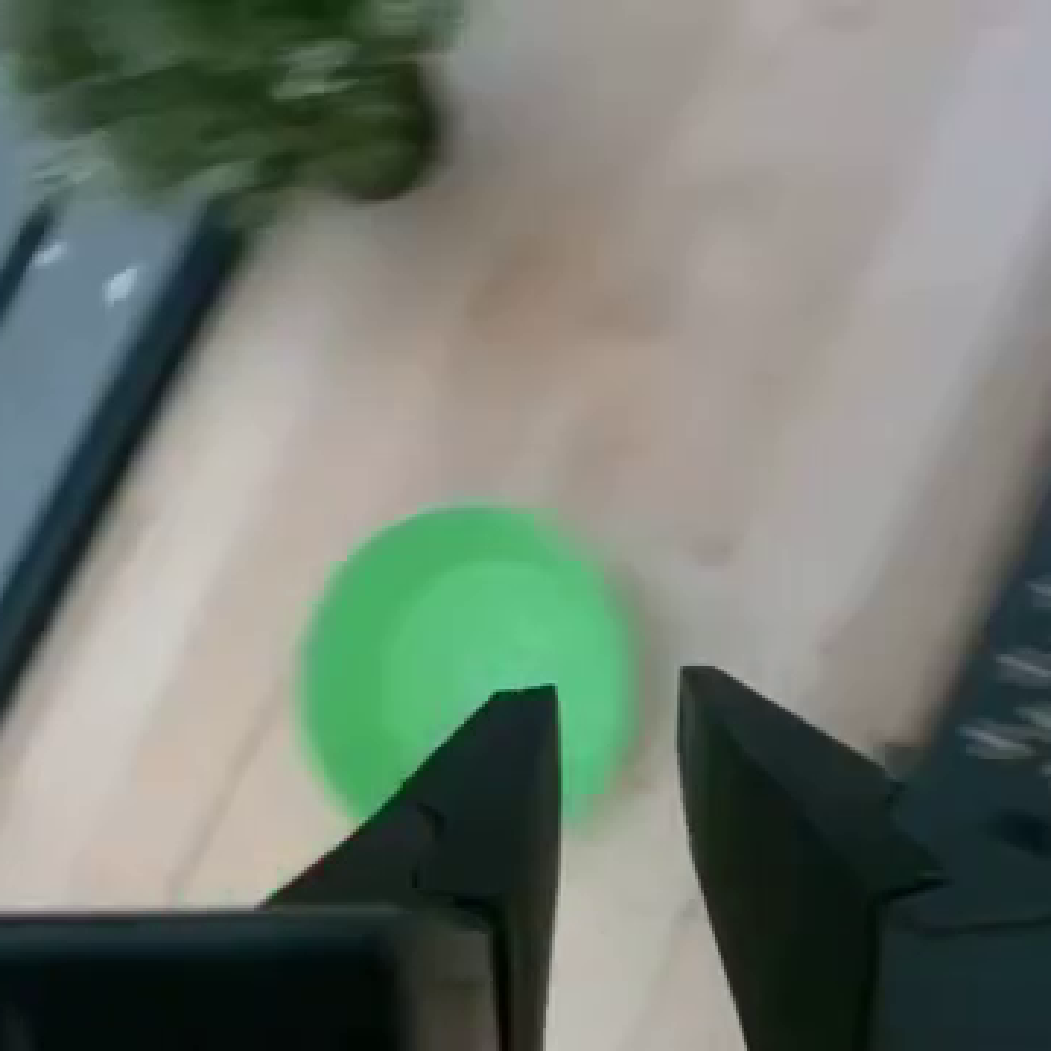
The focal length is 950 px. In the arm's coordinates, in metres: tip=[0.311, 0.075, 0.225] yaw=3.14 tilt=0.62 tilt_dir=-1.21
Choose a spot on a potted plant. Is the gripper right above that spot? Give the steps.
Potted plant: pixel (249, 100)
Going straight down, the gripper lands at: (719, 732)
Offset right in the image: about -0.115 m
Offset up in the image: about 0.176 m
Image right, in the arm's axes = (cos(yaw), sin(yaw)) = (cos(3.14), sin(3.14)) = (-1.000, 0.002)
Image up, in the arm's axes = (-sin(yaw), cos(yaw)) = (-0.002, -1.000)
Move = offset right * image right + offset up * image up = -0.115 * (-1.000, 0.002) + 0.176 * (-0.002, -1.000) = (0.115, -0.176) m
Target = tip + move = (0.311, 0.075) + (0.115, -0.176) = (0.426, -0.101) m
Distance to move = sqrt(0.115^2 + (-0.176)^2) = 0.210 m
Lined up (within 0.02 m)? 0.210 >= 0.02, so no
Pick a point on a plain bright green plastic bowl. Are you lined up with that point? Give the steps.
Plain bright green plastic bowl: pixel (468, 611)
Going straight down, the gripper lands at: (719, 732)
Offset right in the image: about -0.094 m
Offset up in the image: about 0.048 m
Image right, in the arm's axes = (cos(yaw), sin(yaw)) = (cos(3.14), sin(3.14)) = (-1.000, 0.002)
Image up, in the arm's axes = (-sin(yaw), cos(yaw)) = (-0.002, -1.000)
Move = offset right * image right + offset up * image up = -0.094 * (-1.000, 0.002) + 0.048 * (-0.002, -1.000) = (0.094, -0.048) m
Target = tip + move = (0.311, 0.075) + (0.094, -0.048) = (0.405, 0.027) m
Distance to move = sqrt(0.094^2 + (-0.048)^2) = 0.106 m
Lined up (within 0.02 m)? 0.106 >= 0.02, so no
